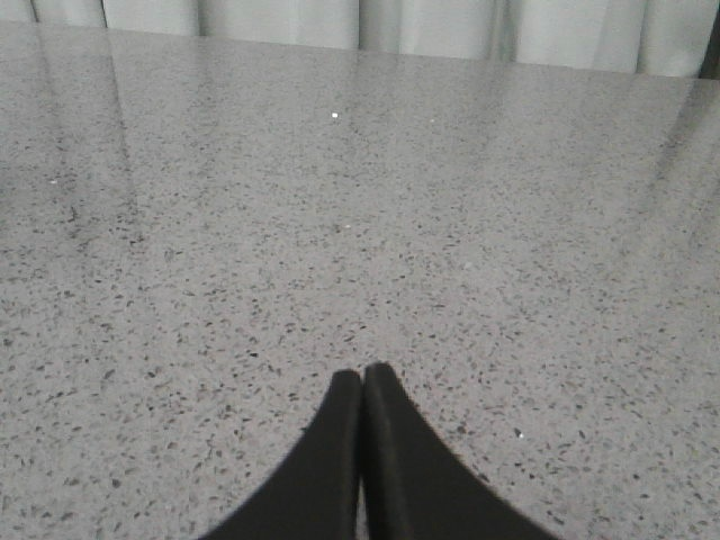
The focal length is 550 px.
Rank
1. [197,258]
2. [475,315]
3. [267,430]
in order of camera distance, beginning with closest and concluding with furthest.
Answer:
1. [267,430]
2. [475,315]
3. [197,258]

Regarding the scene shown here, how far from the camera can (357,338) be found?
0.21 m

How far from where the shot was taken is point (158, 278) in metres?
0.23

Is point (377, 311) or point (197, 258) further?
point (197, 258)

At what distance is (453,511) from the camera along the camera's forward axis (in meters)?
0.07

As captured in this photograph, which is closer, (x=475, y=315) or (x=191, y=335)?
(x=191, y=335)

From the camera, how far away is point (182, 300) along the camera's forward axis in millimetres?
219

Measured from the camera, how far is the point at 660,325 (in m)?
0.23

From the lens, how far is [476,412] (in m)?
0.18

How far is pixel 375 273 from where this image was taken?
0.799ft

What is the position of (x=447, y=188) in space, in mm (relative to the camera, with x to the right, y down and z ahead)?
(48, -41, 322)

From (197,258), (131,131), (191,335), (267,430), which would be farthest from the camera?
(131,131)

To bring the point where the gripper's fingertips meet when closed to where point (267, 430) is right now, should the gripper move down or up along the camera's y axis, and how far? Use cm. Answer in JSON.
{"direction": "down", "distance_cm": 2.1}

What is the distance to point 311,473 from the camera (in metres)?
0.08

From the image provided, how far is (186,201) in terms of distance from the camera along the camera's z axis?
0.937ft

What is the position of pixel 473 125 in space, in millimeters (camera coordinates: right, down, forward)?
(82, -100, 416)

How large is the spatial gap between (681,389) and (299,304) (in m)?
0.14

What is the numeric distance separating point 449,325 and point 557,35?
468 millimetres

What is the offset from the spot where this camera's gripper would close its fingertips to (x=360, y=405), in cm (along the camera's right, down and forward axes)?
(-0.1, -0.7, -2.3)

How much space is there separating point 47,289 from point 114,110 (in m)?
0.21

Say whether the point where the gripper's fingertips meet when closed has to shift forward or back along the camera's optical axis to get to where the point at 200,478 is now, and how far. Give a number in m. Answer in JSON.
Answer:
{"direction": "forward", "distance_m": 0.039}

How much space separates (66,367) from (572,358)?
17.9 cm

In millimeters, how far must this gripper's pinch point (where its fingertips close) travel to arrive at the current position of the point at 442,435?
66

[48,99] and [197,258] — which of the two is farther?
[48,99]

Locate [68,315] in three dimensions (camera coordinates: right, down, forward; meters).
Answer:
(-0.111, 0.021, 0.208)

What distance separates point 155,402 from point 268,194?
0.487ft

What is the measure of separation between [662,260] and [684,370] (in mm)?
80
